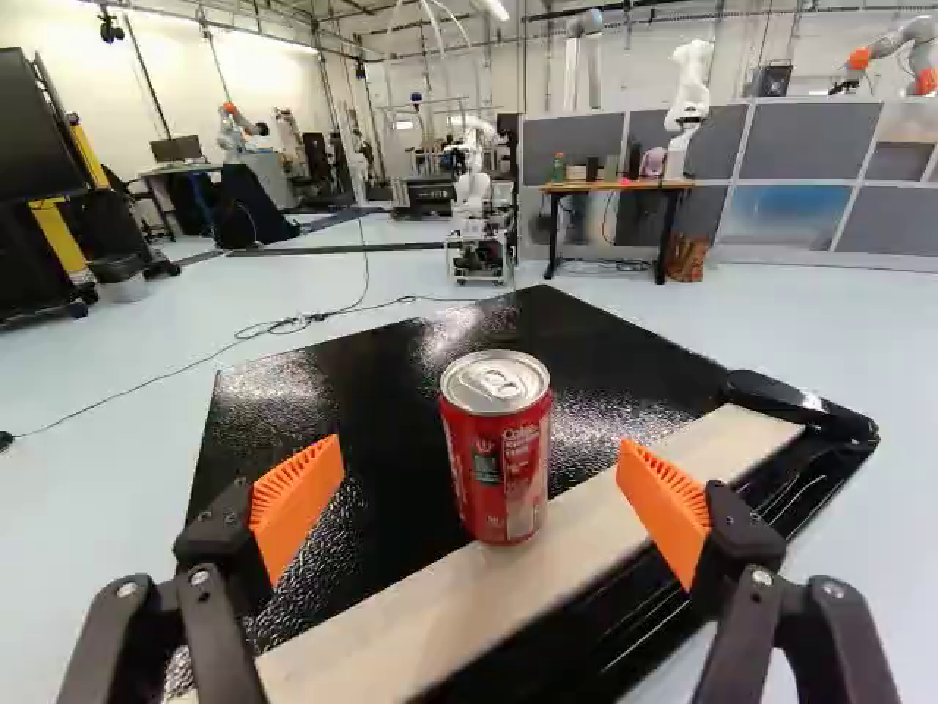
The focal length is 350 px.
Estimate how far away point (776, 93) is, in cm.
264.9
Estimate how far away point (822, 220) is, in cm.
275.5
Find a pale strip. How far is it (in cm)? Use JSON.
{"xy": [399, 641], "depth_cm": 17.2}
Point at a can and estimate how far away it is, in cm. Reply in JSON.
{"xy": [496, 396], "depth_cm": 16.1}
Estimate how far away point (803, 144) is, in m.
2.568
